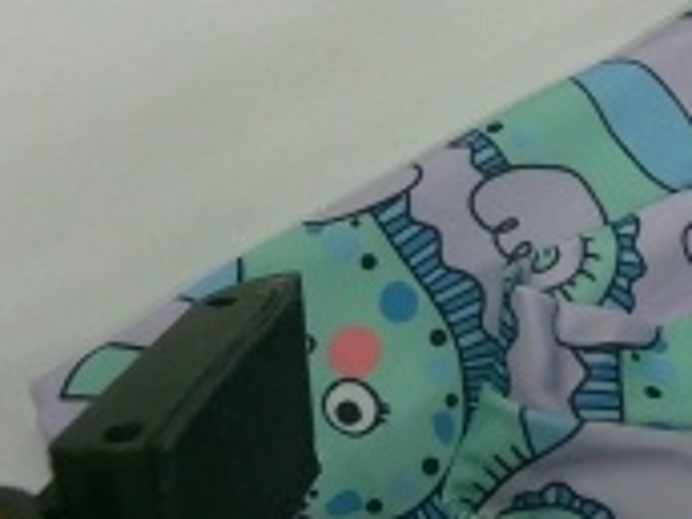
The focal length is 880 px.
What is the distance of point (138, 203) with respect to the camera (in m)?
0.163

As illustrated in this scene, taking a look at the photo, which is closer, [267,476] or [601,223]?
[267,476]

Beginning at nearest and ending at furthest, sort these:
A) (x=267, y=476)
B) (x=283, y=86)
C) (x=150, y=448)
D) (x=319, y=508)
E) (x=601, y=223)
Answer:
(x=150, y=448) < (x=267, y=476) < (x=319, y=508) < (x=601, y=223) < (x=283, y=86)

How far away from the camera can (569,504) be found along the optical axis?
12.3 centimetres

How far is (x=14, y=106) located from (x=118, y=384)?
10.8 centimetres

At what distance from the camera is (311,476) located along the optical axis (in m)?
0.105

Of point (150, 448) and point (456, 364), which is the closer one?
point (150, 448)

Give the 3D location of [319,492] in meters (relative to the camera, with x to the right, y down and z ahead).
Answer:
(-0.003, 0.034, 0.130)

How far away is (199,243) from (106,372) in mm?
35

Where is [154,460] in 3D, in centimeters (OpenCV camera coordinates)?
(-1.4, 1.5, 6.9)

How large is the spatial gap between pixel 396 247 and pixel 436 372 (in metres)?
0.022

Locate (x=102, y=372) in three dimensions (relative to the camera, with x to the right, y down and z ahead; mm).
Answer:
(-32, 16, 130)

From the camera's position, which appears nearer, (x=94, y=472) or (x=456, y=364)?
(x=94, y=472)

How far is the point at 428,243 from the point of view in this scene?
15.0cm

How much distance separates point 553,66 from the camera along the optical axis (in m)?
0.173

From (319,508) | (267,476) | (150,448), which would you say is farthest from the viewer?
(319,508)

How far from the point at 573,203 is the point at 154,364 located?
9.4 cm

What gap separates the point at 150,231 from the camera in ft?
0.528

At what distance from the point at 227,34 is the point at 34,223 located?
2.00 inches

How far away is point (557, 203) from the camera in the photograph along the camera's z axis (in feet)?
0.507

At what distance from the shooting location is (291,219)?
161 mm

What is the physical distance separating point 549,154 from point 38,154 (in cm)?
9.1

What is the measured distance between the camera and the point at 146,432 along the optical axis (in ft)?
0.234
